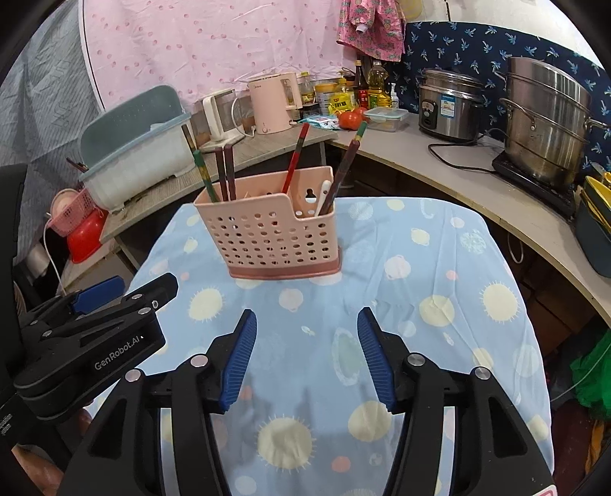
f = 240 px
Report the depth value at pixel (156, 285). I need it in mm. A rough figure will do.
It's 133 mm away.

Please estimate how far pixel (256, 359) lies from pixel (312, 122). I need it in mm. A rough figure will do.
About 838 mm apart.

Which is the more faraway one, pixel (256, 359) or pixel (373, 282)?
Pixel (373, 282) is farther.

